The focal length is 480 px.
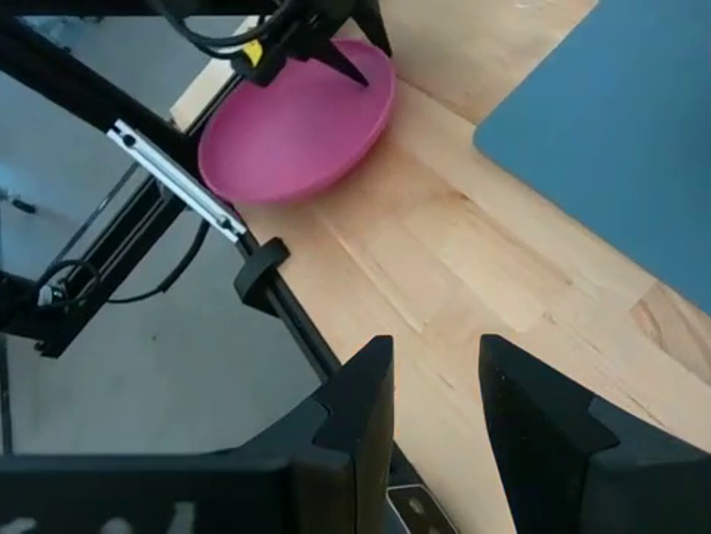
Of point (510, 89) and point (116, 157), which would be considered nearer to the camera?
point (510, 89)

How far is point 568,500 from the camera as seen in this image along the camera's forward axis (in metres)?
0.063

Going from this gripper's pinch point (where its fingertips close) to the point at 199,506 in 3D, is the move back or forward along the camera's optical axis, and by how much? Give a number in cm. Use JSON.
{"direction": "back", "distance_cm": 7.1}

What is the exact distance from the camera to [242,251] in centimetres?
46.1

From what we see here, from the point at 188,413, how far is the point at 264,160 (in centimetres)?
141.0

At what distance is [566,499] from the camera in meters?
0.063

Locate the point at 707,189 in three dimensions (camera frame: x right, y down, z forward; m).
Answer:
(0.197, -0.044, 0.251)

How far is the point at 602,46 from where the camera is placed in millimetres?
322

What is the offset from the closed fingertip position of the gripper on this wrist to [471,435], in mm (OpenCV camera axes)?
(48, 79, 166)

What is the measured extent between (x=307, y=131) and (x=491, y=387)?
1.321 ft

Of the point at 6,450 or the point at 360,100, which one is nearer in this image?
the point at 360,100

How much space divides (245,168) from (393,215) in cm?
16.7

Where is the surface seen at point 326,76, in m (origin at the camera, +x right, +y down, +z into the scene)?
(-0.027, -0.185, 0.473)

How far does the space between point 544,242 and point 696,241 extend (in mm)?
83

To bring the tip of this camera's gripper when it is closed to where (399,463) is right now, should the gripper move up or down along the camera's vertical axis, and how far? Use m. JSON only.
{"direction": "down", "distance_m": 0.101}

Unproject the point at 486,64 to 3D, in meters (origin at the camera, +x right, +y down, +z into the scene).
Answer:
(0.105, -0.161, 0.376)

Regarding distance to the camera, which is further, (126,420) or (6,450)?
(6,450)

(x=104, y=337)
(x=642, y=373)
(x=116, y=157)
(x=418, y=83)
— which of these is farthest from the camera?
(x=116, y=157)

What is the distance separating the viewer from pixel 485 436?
10.61 inches

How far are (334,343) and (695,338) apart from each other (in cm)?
22.9

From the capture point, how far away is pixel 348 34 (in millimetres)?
465

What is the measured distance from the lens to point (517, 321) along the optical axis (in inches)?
11.20

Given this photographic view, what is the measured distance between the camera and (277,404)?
1.456 meters

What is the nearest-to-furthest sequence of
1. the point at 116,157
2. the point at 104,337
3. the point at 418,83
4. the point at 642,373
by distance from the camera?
the point at 642,373 → the point at 418,83 → the point at 104,337 → the point at 116,157

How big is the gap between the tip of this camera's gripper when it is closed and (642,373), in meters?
0.186

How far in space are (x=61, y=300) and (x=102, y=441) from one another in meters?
1.553

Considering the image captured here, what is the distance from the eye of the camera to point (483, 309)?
0.984ft
